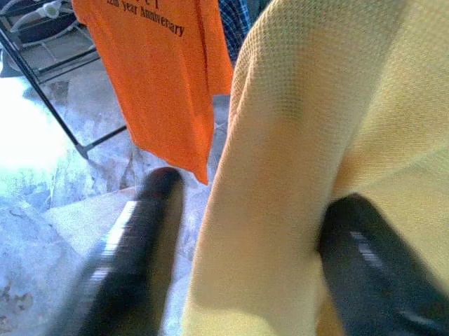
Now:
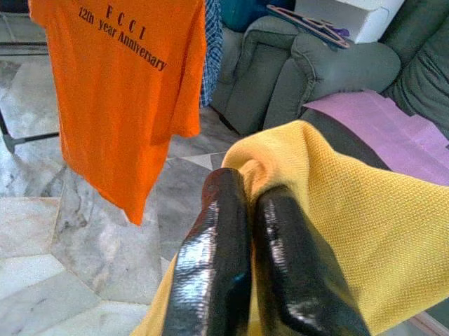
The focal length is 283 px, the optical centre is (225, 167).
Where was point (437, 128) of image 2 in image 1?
out of view
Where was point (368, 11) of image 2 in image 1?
out of view
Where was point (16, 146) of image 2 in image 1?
[88, 152]
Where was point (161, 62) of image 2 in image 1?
[178, 27]
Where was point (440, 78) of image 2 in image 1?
out of view
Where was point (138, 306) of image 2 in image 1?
hidden
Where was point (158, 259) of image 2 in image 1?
hidden
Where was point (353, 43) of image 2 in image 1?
out of view
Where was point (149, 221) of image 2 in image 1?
hidden
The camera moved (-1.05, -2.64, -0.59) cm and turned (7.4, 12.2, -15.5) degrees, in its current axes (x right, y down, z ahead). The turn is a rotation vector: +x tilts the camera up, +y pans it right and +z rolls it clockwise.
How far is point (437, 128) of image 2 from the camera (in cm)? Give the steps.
Match in image 1: out of view, so can't triangulate
Estimated depth ~ 103.9 cm
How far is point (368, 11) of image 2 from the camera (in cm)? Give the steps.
Match in image 1: out of view, so can't triangulate
Estimated depth ~ 99.6 cm
